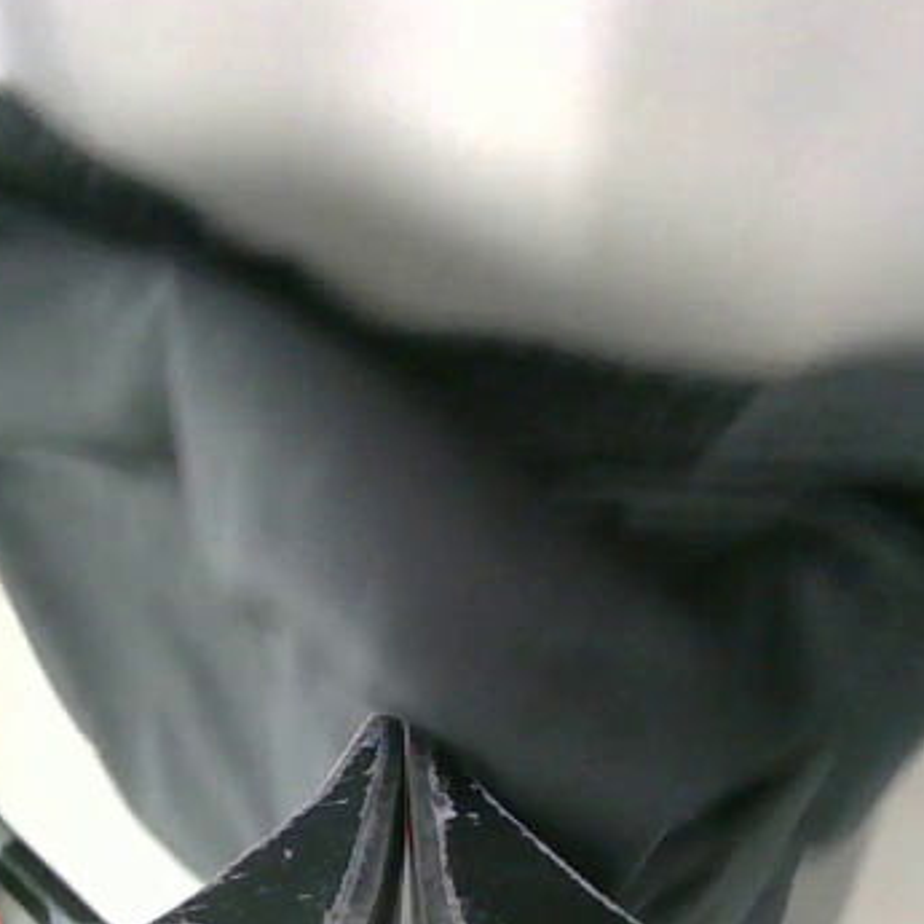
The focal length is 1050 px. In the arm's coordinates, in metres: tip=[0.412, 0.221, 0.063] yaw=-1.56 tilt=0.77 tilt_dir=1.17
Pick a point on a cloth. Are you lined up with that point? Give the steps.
Cloth: at (684, 603)
Spot straight below the gripper: (598, 592)
Gap right in the image ≈ 0.027 m
Gap up in the image ≈ 0.024 m
Image right, in the arm's axes = (cos(yaw), sin(yaw)) = (cos(-1.56), sin(-1.56)) = (0.011, -1.000)
Image up, in the arm's axes = (-sin(yaw), cos(yaw)) = (1.000, 0.011)
Move = gap right * image right + gap up * image up = 0.027 * (0.011, -1.000) + 0.024 * (1.000, 0.011) = (0.024, -0.027) m
New position = tip + move = (0.412, 0.221) + (0.024, -0.027) = (0.436, 0.194) m
Distance to move = sqrt(0.024^2 + (-0.027)^2) = 0.036 m
Lined up (within 0.02 m)? 0.036 >= 0.02, so no
